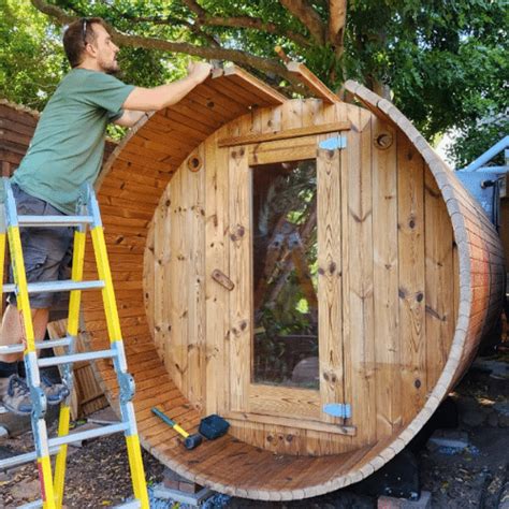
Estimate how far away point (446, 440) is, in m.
4.34
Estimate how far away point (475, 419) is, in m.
4.76
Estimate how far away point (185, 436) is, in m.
3.87
